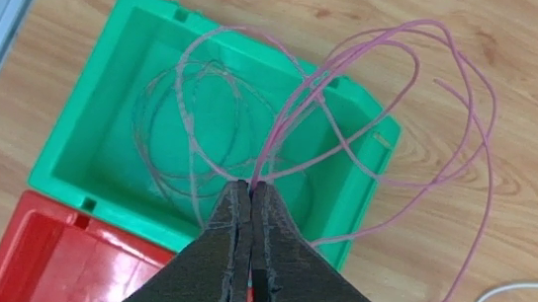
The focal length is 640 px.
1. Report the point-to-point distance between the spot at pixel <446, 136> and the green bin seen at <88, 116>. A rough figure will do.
9 inches.
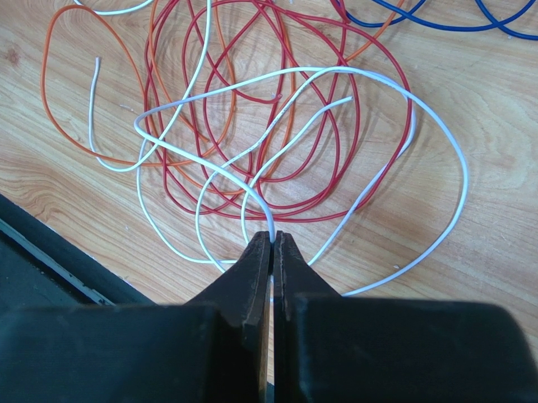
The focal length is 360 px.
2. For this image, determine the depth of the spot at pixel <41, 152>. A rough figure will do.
11 inches.
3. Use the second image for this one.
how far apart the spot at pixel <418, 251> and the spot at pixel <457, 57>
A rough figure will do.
4 inches.
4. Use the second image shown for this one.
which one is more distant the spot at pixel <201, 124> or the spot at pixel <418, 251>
The spot at pixel <201, 124>.
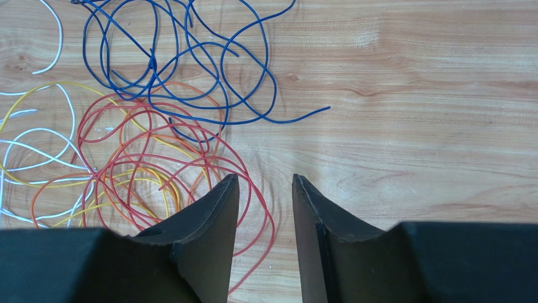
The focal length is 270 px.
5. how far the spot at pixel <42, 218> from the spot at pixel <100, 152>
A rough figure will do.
4 inches.
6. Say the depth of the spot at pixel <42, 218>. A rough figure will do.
10 inches.
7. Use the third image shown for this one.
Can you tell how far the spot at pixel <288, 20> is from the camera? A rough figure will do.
9 inches.
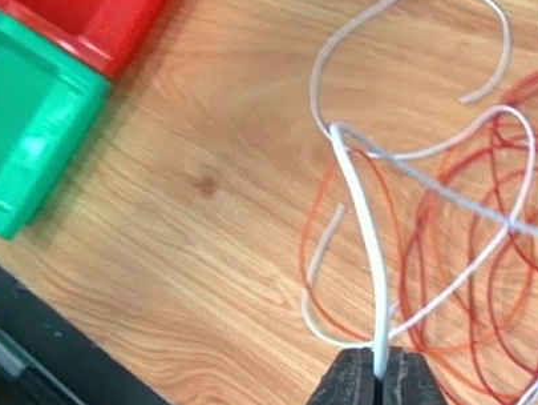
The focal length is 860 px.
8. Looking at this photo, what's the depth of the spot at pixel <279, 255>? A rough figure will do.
19 inches.
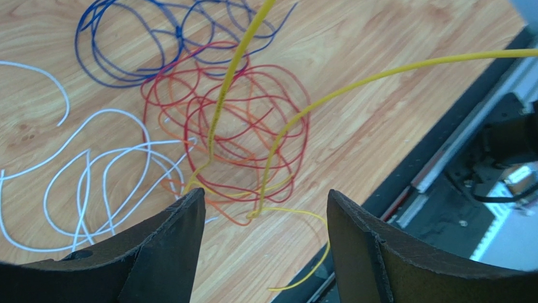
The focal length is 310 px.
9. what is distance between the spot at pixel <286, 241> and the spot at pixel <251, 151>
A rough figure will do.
4 inches.
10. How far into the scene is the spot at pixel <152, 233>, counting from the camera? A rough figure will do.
4 inches.
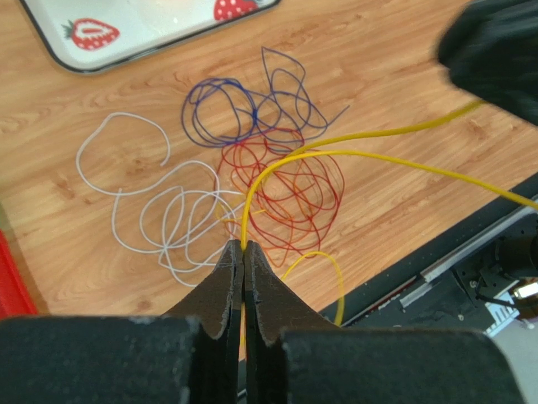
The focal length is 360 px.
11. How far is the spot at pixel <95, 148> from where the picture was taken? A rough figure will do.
17 inches.
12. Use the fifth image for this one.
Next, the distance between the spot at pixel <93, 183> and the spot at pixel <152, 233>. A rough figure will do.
9 inches.
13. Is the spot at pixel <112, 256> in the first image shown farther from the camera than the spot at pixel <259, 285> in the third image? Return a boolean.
True
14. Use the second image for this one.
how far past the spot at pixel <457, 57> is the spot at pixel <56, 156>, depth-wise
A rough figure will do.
5 inches.
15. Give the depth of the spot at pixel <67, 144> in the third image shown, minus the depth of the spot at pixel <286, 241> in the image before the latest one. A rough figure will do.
-3 inches.
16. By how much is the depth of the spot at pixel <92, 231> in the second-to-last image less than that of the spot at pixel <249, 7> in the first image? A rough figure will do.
6 inches.
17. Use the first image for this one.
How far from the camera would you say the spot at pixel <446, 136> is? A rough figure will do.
17 inches.
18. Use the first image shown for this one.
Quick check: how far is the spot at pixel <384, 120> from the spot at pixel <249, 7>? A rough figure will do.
5 inches.
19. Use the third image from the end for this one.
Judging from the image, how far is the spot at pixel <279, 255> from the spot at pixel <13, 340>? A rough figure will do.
8 inches.
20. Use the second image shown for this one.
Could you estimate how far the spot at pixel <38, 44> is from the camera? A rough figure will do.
11 inches.
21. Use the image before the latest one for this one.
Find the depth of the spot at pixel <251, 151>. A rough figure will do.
13 inches.
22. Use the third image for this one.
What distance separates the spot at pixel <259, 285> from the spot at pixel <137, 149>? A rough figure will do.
6 inches.
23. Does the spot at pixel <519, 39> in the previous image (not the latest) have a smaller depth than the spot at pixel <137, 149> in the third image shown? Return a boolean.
False
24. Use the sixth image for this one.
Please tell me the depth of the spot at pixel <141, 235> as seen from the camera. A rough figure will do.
17 inches.
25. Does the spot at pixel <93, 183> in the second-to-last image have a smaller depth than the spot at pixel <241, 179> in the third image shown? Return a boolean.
False
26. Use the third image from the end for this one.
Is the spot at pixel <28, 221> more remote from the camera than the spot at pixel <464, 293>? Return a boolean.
True
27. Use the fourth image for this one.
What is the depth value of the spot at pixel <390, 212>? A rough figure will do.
18 inches.
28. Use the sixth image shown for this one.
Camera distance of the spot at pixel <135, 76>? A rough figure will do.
19 inches.
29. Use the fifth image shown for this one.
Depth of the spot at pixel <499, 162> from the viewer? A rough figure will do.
17 inches.
